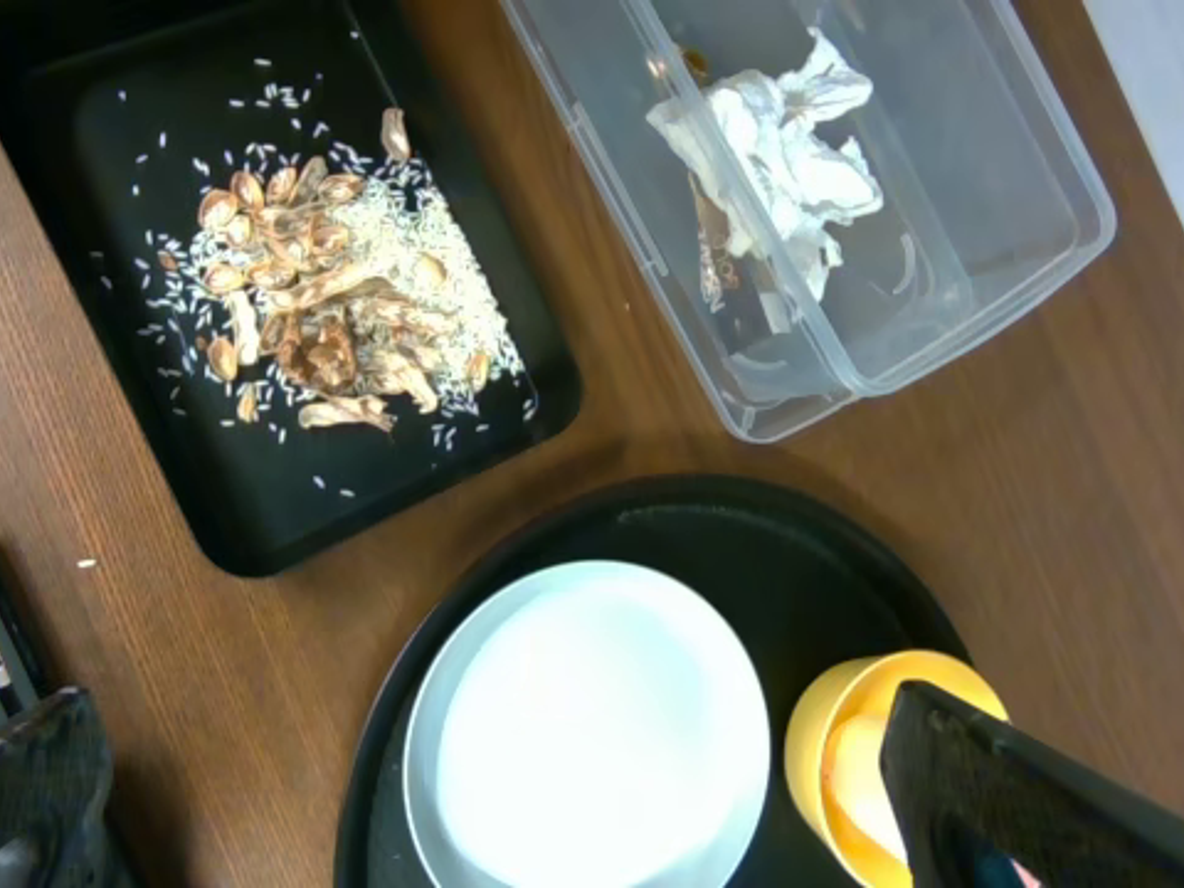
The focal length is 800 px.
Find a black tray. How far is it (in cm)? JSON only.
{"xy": [97, 75], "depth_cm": 37.2}
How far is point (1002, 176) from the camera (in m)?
0.425
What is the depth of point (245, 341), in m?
0.375
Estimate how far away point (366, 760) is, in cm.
36.2
